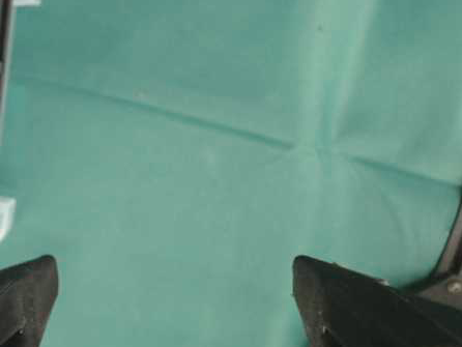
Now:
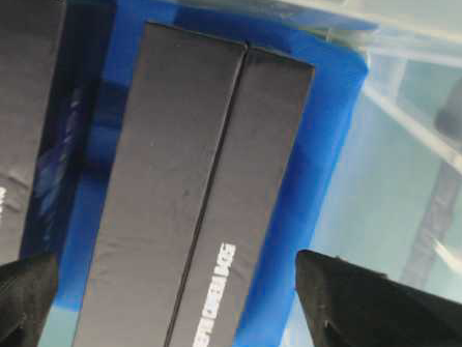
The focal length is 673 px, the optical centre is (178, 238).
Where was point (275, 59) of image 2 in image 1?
out of view
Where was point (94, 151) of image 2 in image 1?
out of view
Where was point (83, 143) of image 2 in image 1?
out of view
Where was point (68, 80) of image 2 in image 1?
out of view
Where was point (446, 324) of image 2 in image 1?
on the gripper
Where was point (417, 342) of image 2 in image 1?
on the gripper
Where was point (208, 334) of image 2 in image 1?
out of view
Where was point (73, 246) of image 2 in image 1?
out of view
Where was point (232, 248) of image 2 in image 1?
out of view
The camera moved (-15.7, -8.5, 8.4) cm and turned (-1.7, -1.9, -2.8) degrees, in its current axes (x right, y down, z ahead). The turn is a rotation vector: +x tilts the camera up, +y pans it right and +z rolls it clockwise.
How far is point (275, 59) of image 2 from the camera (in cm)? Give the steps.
Match in image 1: out of view, so can't triangulate
Depth by eye ~ 20.2 cm
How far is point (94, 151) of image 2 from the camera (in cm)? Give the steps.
Match in image 1: out of view, so can't triangulate
Depth by eye ~ 30.7 cm
